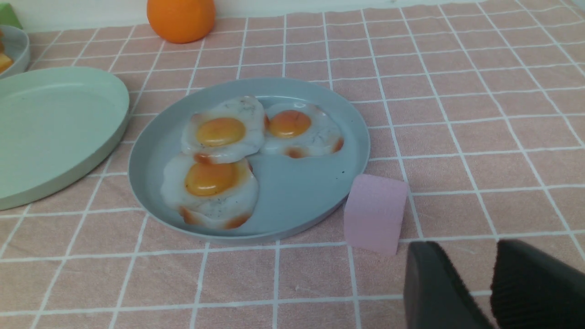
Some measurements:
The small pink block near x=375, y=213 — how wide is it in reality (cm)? Maybe 3.6 cm.
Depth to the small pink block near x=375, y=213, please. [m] Roughly 0.248 m.
